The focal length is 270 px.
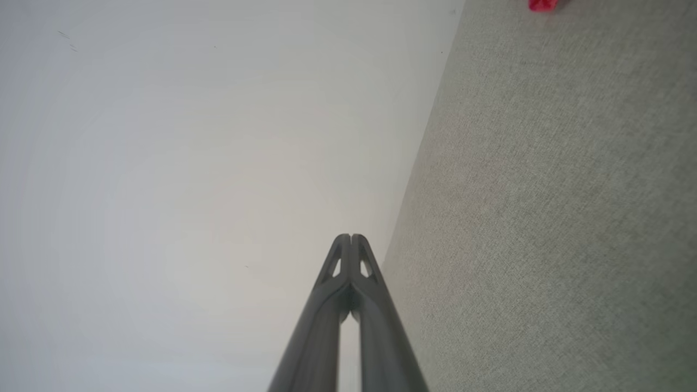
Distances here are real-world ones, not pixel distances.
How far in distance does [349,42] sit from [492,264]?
44.0cm

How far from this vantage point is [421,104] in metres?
0.510

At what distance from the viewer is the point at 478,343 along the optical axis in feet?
0.656

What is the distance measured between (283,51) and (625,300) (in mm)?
515

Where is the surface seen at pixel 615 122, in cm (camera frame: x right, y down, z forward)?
(12.6, -4.5, 12.1)

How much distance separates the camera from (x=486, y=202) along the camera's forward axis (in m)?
0.205

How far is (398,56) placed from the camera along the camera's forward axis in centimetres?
47.6

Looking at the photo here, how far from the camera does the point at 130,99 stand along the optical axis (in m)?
0.442

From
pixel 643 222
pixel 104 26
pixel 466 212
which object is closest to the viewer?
pixel 643 222

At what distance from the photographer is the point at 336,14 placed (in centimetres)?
43.8

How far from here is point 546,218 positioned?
0.153m

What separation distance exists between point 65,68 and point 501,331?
0.690 m

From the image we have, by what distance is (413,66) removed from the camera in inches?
19.04

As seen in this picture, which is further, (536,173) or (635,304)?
(536,173)

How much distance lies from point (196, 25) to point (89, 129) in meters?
0.267

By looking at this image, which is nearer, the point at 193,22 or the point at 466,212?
the point at 466,212

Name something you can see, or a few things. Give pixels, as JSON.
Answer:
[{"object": "garment", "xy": [543, 5]}]

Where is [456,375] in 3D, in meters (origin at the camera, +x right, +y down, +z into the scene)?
(0.092, 0.135, 0.224)
